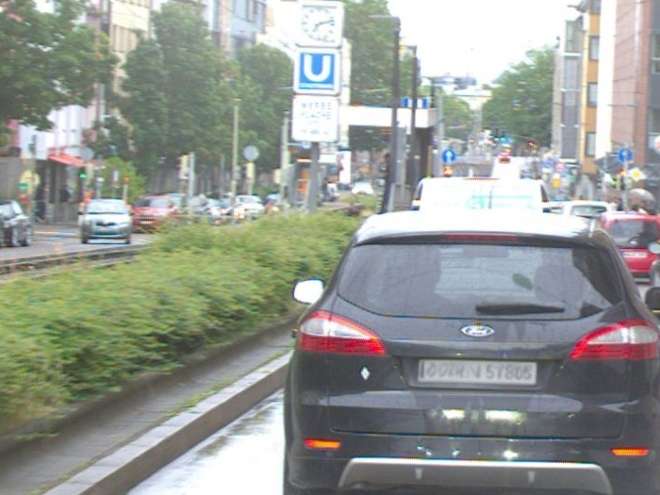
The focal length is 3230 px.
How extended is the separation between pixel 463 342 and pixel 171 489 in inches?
103

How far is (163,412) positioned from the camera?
1912 centimetres

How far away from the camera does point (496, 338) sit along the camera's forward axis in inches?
543

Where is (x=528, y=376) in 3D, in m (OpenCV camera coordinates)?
(0.85, 0.55, 13.75)

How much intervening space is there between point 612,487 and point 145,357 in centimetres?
662

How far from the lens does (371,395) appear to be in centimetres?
1391

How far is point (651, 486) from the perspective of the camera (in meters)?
13.9

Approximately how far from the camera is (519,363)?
13829mm

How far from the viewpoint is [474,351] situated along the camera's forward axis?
45.3ft

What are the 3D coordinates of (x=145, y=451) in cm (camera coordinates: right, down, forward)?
(-94, 102, 1640)

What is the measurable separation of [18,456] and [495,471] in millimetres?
2456

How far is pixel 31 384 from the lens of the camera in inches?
631

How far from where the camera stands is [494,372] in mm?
13804

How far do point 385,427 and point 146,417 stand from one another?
466cm

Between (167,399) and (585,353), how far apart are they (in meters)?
6.59

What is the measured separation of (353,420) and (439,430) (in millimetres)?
391

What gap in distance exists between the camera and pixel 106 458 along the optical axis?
1576 cm

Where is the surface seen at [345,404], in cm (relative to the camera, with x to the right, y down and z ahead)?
(7, 67, 1392)
